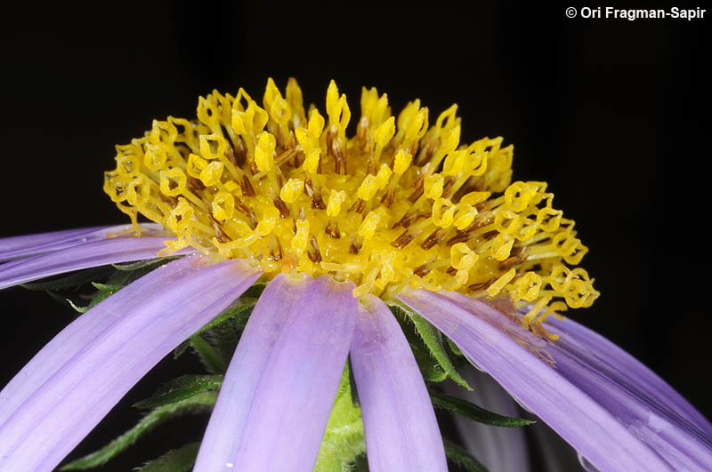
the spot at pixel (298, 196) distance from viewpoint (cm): 3.9
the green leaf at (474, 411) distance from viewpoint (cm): 3.7
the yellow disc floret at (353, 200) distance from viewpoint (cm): 4.0
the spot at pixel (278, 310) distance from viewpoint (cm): 3.5
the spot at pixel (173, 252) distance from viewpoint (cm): 3.8
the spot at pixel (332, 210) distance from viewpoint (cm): 3.8
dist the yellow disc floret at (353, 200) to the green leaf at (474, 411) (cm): 0.8
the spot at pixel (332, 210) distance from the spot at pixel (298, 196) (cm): 0.1
